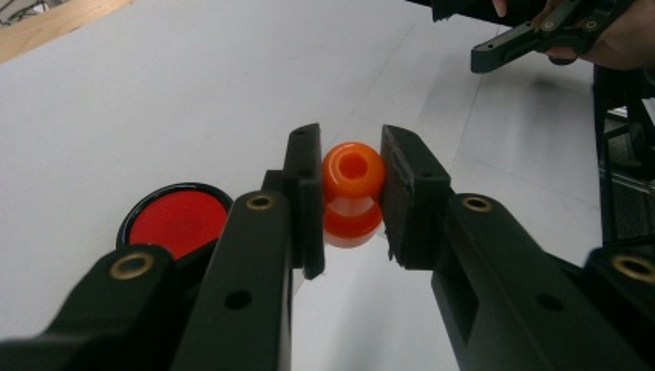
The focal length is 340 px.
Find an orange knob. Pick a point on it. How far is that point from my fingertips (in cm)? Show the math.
Where the fingertips would meet: at (342, 171), depth ≈ 10.8 cm
Orange knob: at (352, 164), depth ≈ 10.6 cm
Ahead = object depth - fingertip depth = 10.6 - 10.8 = -0.2 cm
Right of the fingertips ≈ 0.3 cm
Down from the fingertips ≈ -0.2 cm
Distance = √(ahead² + right² + down²) = √((-0.2)² + 0.3² + (-0.2)²) = 0.4 cm
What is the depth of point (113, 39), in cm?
33.1
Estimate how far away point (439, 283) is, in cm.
8.2
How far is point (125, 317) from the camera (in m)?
0.048
